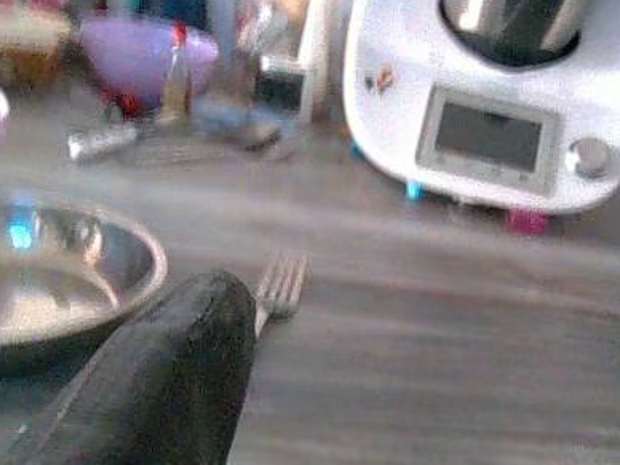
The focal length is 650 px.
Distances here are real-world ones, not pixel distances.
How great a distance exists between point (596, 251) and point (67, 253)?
0.397 m

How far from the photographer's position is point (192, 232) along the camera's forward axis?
1.334 ft

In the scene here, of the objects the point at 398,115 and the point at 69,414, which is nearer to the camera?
the point at 69,414

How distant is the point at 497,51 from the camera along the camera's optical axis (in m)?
0.576

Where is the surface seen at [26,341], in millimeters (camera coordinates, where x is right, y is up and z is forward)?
(-99, -39, 238)

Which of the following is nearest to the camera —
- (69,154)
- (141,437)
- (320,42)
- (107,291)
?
(141,437)

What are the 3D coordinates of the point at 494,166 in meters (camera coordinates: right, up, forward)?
(0.157, 0.056, 0.537)

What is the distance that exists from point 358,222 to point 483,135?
15.5 centimetres

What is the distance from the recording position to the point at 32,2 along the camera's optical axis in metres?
0.772

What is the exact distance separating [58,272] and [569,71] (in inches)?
18.27

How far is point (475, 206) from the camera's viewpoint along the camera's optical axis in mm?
561

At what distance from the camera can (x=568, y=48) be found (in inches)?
22.77

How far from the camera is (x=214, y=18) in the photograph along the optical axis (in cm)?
78.8

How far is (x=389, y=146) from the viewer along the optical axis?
0.550 metres

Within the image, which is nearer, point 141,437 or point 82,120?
point 141,437

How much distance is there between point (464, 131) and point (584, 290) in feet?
0.613

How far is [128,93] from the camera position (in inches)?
25.83

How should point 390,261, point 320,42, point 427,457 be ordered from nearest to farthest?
point 427,457 → point 390,261 → point 320,42

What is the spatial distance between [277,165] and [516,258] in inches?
8.81

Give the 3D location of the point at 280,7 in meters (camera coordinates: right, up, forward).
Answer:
(-0.032, 0.251, 0.741)

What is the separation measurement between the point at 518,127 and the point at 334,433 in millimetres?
388

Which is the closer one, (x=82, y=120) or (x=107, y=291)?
(x=107, y=291)

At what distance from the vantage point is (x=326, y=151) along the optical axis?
0.641 meters
